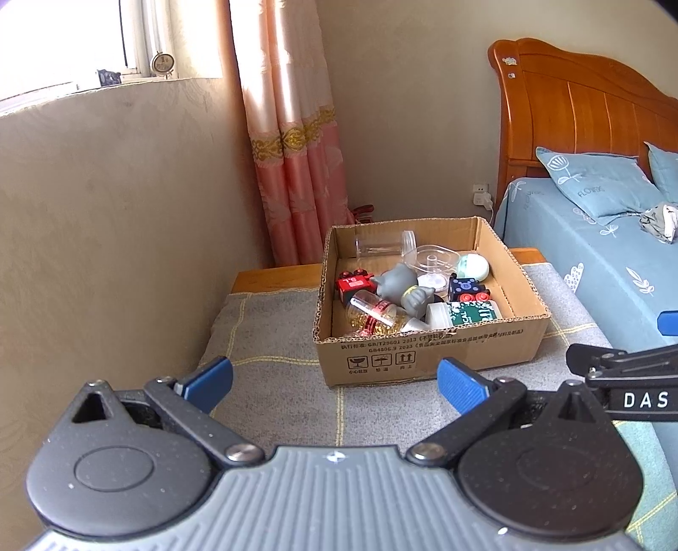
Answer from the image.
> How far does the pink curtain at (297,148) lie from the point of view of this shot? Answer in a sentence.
I'd say 24.9 inches.
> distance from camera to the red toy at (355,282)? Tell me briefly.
Roughly 16.2 inches.
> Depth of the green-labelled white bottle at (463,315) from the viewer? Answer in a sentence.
The depth is 12.9 inches.
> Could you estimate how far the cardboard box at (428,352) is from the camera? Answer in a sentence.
It's about 11.9 inches away.
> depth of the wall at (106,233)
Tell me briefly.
9.8 inches or so.
